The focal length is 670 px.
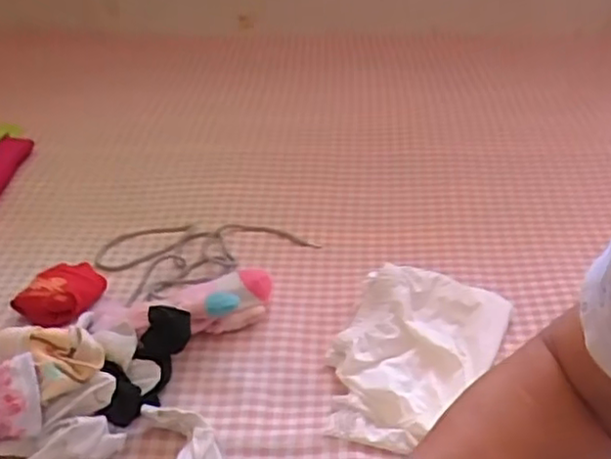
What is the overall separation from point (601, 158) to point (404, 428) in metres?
0.598

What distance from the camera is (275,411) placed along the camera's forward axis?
63.9 cm

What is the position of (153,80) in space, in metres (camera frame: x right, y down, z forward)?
(-0.269, -0.263, 1.217)

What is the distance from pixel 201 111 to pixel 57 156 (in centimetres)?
34.0

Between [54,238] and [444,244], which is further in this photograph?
[444,244]

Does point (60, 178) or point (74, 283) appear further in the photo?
point (60, 178)

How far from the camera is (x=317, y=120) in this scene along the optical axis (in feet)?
4.036

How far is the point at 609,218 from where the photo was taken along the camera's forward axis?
1.013 meters

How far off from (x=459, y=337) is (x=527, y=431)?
374 mm

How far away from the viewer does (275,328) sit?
733mm

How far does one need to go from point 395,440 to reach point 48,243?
534 millimetres

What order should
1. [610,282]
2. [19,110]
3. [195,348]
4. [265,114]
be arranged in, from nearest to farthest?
1. [610,282]
2. [195,348]
3. [265,114]
4. [19,110]

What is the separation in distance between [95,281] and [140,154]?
0.252 meters

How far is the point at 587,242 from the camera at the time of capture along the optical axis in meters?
1.023

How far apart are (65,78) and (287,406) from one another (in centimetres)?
91.7

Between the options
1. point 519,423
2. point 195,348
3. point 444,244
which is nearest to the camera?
point 519,423

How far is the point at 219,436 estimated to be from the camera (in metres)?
0.617

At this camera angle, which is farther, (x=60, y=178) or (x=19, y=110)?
(x=19, y=110)

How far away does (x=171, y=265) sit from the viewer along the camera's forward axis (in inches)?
32.64

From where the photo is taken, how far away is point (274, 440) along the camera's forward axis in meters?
0.610

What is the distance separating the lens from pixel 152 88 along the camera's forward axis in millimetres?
1233

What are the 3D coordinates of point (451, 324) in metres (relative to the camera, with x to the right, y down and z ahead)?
(0.156, 0.102, 0.705)

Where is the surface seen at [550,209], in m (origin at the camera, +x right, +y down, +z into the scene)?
(0.378, -0.030, 1.020)
